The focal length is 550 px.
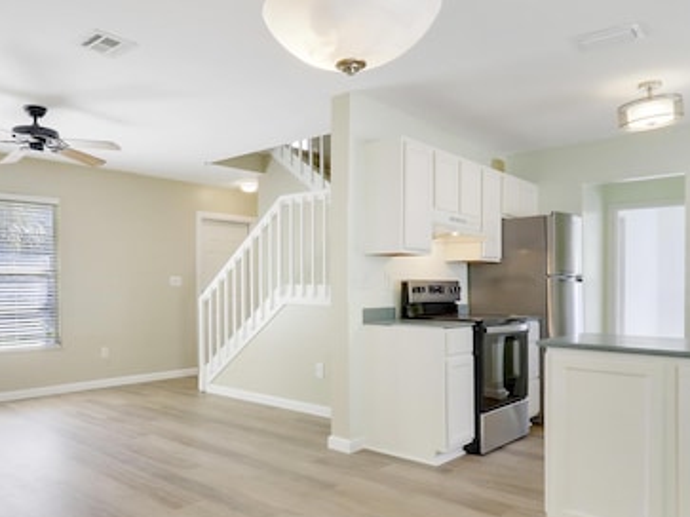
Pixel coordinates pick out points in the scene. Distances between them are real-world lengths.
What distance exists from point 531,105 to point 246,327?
3.28 m

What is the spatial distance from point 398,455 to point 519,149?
11.0ft

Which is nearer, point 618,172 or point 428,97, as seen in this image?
point 428,97

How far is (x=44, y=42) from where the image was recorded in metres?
3.06

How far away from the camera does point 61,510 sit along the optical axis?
262 cm

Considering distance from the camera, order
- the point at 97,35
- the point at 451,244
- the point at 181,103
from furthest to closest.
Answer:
the point at 451,244, the point at 181,103, the point at 97,35

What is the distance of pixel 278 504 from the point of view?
9.31ft

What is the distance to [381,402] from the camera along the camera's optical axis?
394 cm

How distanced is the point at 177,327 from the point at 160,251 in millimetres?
1005

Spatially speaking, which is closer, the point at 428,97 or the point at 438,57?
the point at 438,57

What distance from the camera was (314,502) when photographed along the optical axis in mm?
2894

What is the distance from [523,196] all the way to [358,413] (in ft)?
9.02

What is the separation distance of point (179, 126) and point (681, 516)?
4.27 metres

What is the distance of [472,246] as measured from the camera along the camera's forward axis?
504 centimetres

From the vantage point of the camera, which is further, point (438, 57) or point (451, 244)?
point (451, 244)

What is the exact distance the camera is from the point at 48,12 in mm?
2743

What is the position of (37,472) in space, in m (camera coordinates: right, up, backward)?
(-1.95, -1.35, -3.17)

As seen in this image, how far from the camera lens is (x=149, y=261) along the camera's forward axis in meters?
6.63

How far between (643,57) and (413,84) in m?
1.33

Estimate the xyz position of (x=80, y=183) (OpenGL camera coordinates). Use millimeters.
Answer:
(-2995, 840, -6004)

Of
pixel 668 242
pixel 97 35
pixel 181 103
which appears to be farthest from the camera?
pixel 668 242

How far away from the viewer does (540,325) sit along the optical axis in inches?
193

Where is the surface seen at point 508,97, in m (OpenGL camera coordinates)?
(1.12, 1.11, -4.25)
